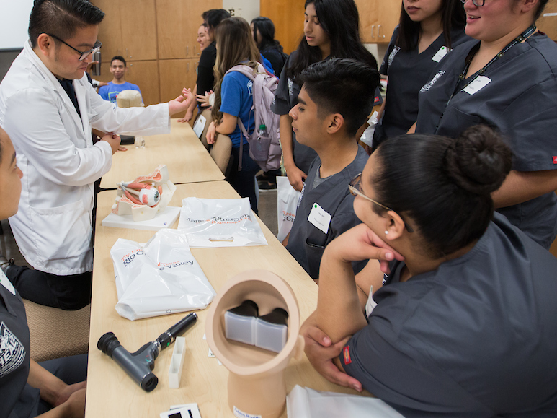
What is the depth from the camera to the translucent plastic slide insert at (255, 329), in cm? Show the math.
Edges: (224, 315), (287, 332)
True span across the line of sight ≈ 12.0 cm
Span in pixels = sqrt((287 - 224)^2 + (332 - 315)^2) = 65 px
Focal length ≈ 420 px
Distance = focal length * true span / span in pixels = 420 * 12.0 / 65 = 77.5 cm
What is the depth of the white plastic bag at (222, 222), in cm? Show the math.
Edges: (177, 226), (260, 226)
True span across the line of sight ≈ 31.2 cm
Span in pixels = 260 - 177 = 83 px
Distance = focal length * true span / span in pixels = 420 * 31.2 / 83 = 157.9 cm
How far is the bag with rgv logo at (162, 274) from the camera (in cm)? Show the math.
Edges: (116, 308), (215, 292)
True span across the line of sight ≈ 28.9 cm
Span in pixels = sqrt((215 - 116)^2 + (308 - 292)^2) = 100 px
Distance = focal length * true span / span in pixels = 420 * 28.9 / 100 = 121.4 cm
